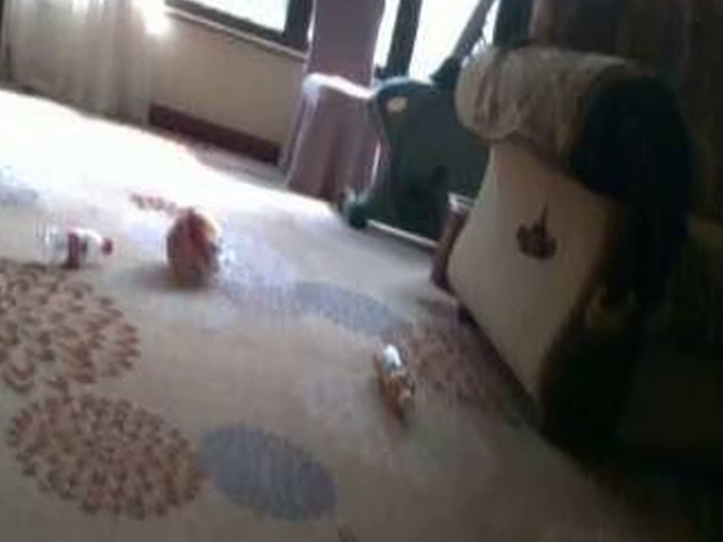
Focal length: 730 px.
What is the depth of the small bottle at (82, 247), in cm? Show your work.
True size ≈ 17.8 cm
Opposite edges: (43, 247), (113, 247)
Size in pixels = 113 − 43 = 70 px
Depth = focal length × true size ÷ size in pixels = 730 × 17.8 ÷ 70 = 185.6 cm
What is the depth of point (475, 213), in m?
2.343
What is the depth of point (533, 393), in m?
1.751
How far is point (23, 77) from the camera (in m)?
3.832
